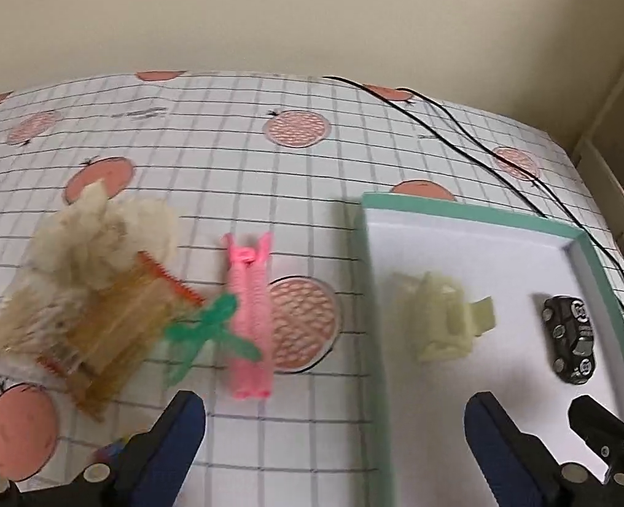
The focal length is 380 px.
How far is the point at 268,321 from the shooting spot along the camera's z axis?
21.4 centimetres

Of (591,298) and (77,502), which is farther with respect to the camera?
(591,298)

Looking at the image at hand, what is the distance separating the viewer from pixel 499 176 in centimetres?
36.7

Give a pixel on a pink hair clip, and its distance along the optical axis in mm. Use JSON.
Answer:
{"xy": [245, 322], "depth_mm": 208}

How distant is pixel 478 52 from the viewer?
43.1cm

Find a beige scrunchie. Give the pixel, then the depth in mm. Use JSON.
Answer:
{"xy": [101, 239], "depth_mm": 224}

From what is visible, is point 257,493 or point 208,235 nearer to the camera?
point 257,493

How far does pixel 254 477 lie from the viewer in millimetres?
176

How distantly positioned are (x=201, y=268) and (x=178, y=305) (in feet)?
0.14

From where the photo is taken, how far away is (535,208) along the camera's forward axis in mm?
344

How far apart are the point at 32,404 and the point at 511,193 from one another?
18.01 inches

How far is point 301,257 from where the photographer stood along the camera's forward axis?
0.884 feet

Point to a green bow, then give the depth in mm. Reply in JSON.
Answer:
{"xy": [206, 334], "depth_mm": 198}

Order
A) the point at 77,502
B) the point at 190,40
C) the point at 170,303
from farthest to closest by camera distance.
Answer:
the point at 190,40, the point at 170,303, the point at 77,502

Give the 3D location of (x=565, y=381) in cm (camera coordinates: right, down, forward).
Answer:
(19.1, 9.2, 22.5)

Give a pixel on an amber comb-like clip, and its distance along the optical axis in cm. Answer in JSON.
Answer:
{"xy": [120, 340], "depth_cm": 18.8}

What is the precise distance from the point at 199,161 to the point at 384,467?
0.919 feet

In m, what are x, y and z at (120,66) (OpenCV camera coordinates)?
(-0.269, -0.269, 0.434)

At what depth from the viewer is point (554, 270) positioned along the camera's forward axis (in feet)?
0.97

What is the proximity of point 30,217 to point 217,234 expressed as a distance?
0.18 metres

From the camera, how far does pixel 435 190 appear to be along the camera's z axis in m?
0.34
